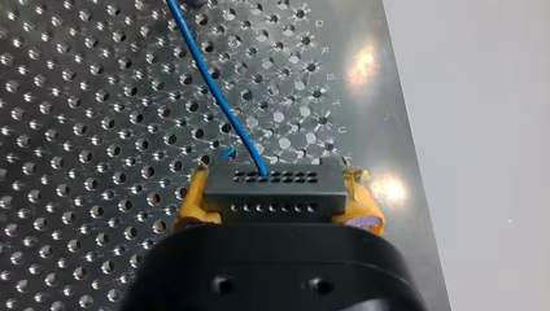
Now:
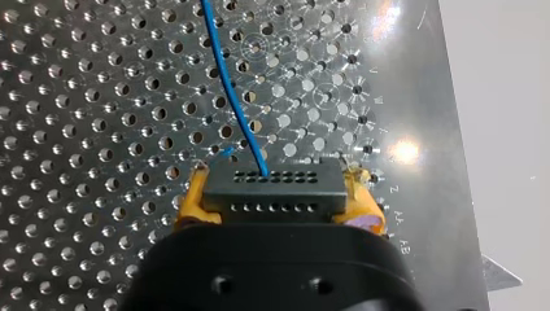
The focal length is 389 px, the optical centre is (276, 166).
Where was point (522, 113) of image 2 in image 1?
[483, 191]
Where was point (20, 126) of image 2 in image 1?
[21, 213]
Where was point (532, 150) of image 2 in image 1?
[495, 224]
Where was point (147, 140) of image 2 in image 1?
[142, 224]
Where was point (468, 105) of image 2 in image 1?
[435, 185]
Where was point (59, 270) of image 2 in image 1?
out of view
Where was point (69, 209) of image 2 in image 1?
[66, 291]
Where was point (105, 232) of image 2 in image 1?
out of view
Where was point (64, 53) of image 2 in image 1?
[66, 146]
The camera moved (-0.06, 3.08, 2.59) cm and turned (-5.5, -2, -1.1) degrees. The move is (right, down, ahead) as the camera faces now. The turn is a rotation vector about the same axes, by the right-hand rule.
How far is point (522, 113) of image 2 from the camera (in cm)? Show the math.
Match in image 1: (483, 191)
Lens distortion: small
With the camera's turn undone = (483, 191) rotated by (5.5, 2, 1.1) degrees = (500, 158)
Disparity in y = 158 − 113 = 45 px
Pixels from centre = 158 − 166 = -8 px
Depth = (focal length × move down − pixels from centre × move ahead) ÷ disparity = (389 × 3.08 − (-8) × 2.59) ÷ 45 = (1198.12 − (-20.72)) ÷ 45 = 1218.84 ÷ 45 = 27.1 cm
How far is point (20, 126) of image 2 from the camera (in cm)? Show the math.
Match in image 1: (21, 213)
Lens distortion: small
With the camera's turn undone = (21, 213) rotated by (5.5, 2, 1.1) degrees = (41, 170)
Disparity in y = 170 − 126 = 44 px
Pixels from centre = 170 − 166 = 4 px
Depth = (focal length × move down − pixels from centre × move ahead) ÷ disparity = (389 × 3.08 − 4 × 2.59) ÷ 44 = (1198.12 − 10.36) ÷ 44 = 1187.76 ÷ 44 = 27.0 cm
